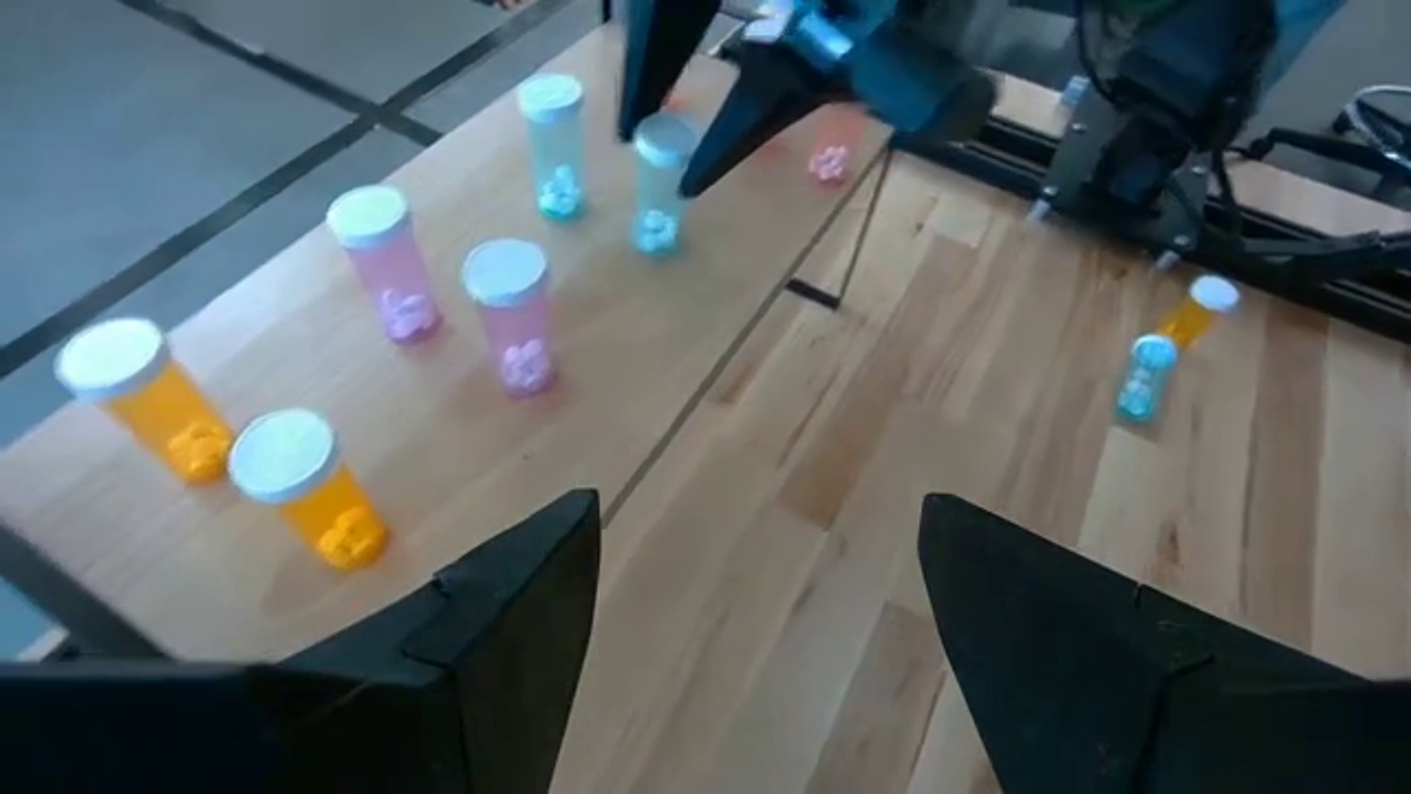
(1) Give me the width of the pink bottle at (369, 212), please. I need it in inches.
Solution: About 1.0 inches
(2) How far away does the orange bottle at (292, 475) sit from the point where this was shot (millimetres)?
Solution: About 190 millimetres
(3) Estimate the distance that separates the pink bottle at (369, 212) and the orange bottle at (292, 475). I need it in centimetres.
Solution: About 10.6 centimetres
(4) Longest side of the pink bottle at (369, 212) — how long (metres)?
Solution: About 0.063 metres
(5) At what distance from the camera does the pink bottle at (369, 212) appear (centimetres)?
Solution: About 25.1 centimetres
